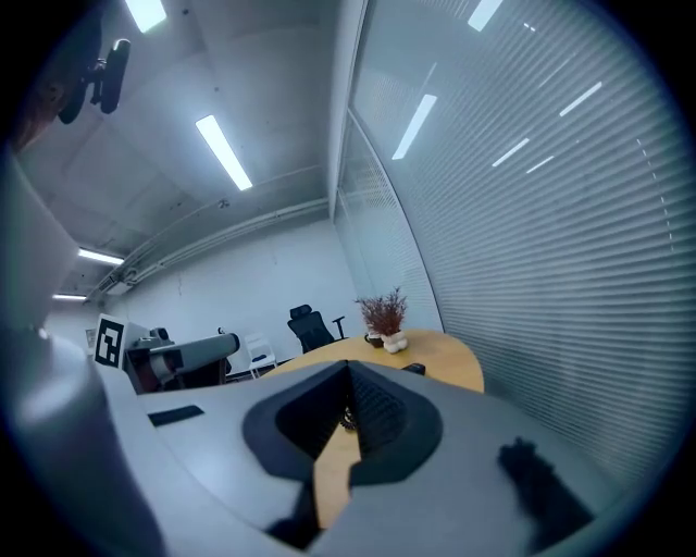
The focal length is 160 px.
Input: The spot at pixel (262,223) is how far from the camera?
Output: 113.4 inches
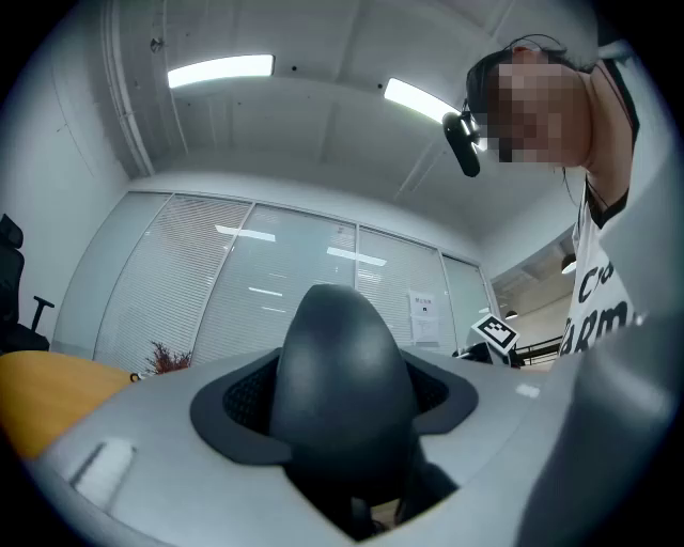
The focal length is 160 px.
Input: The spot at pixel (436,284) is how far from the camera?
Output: 60.8 inches
